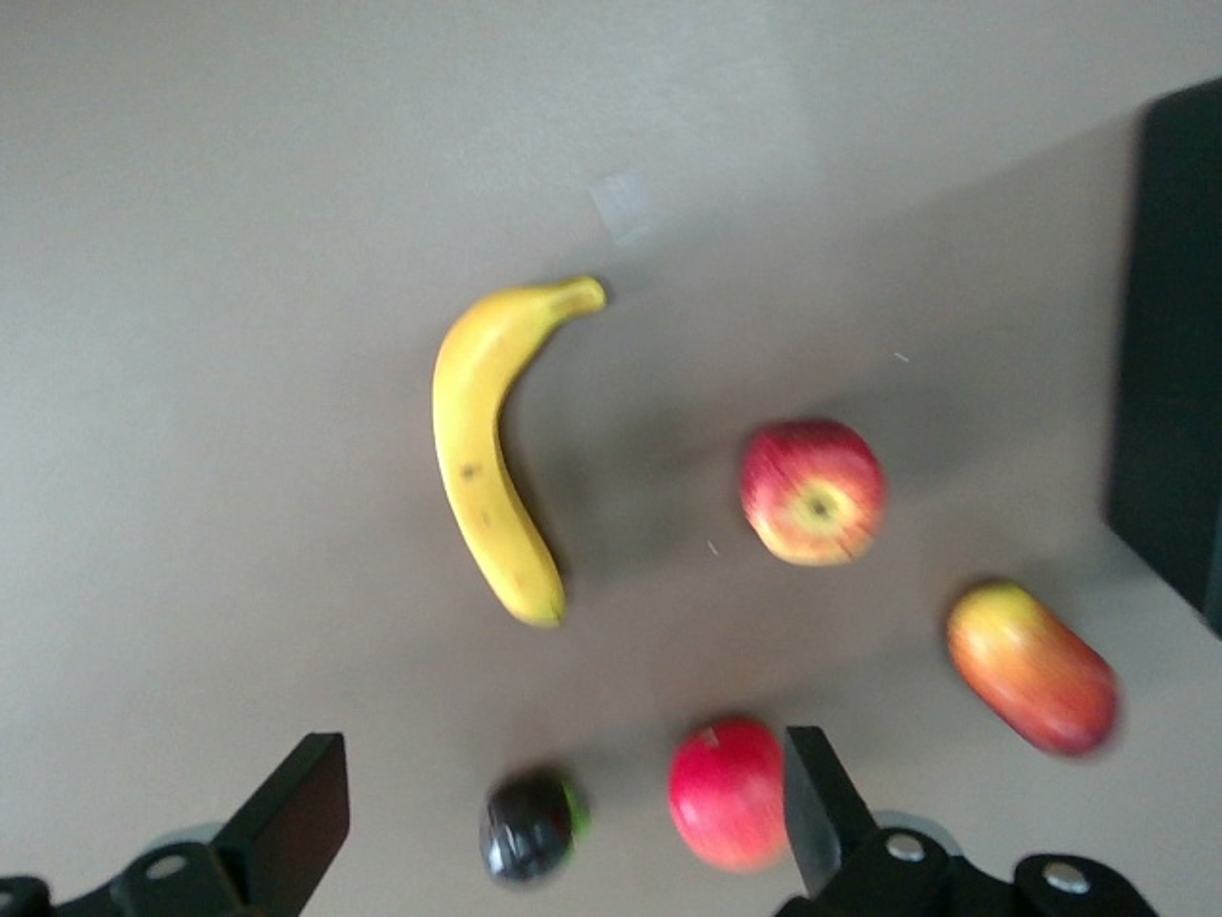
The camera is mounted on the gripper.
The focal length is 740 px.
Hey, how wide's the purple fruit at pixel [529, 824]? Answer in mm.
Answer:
It's about 64 mm across.
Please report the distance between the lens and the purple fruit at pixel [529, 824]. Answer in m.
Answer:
0.439 m.
